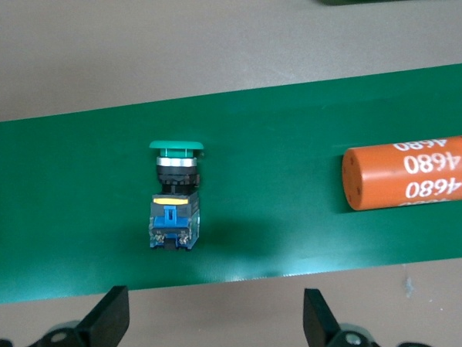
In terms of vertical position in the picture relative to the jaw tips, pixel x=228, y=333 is further down.
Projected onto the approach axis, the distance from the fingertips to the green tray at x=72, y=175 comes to 8.0 centimetres.
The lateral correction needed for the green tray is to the left.
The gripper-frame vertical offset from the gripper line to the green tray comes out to 6.0 centimetres up.
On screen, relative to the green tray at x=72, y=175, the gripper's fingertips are lower.
